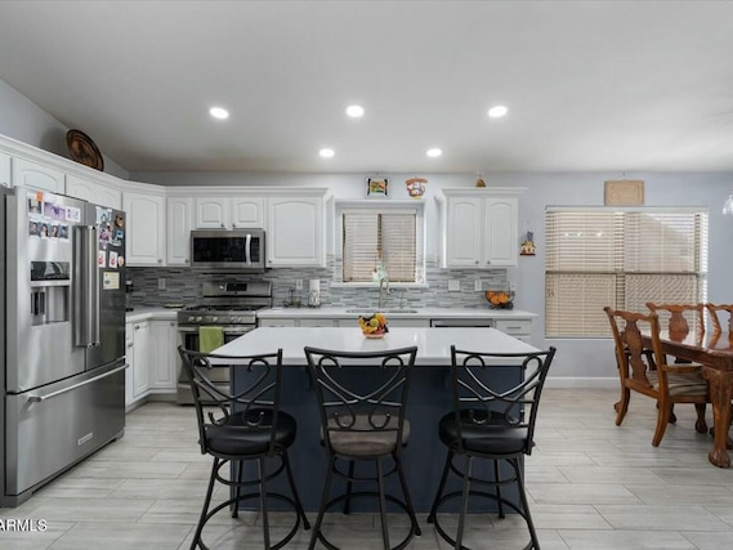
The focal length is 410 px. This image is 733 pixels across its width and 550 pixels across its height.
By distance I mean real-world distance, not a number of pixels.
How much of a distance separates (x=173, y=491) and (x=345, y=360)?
1.45 metres

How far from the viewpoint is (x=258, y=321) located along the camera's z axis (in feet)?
13.5

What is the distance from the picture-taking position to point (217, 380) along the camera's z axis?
13.2ft

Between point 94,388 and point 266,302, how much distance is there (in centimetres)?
209

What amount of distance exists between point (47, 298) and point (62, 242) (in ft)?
1.15

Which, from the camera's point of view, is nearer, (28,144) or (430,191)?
(28,144)

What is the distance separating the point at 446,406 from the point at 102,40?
3340 millimetres

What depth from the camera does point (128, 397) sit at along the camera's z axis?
147 inches

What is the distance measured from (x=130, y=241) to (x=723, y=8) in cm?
515

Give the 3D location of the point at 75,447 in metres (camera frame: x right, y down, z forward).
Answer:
(-1.89, 1.12, 2.66)

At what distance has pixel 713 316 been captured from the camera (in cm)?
388

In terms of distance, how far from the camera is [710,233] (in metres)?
4.78

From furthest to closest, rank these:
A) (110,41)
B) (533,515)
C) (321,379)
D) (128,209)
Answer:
(128,209) → (110,41) → (533,515) → (321,379)

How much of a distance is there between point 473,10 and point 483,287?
2.96 metres

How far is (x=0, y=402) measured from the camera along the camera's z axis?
2.25 metres

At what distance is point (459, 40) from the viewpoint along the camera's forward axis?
2845mm

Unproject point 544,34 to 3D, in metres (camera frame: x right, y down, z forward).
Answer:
(1.20, -1.63, 2.78)

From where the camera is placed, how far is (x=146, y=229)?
4.34 m

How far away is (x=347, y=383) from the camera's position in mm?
2217

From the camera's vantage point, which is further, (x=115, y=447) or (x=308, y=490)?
(x=115, y=447)

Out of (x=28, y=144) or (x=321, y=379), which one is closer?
(x=321, y=379)

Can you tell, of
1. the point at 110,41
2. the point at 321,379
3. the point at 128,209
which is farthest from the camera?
the point at 128,209

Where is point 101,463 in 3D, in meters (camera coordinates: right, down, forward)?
(-1.82, 1.29, 2.81)
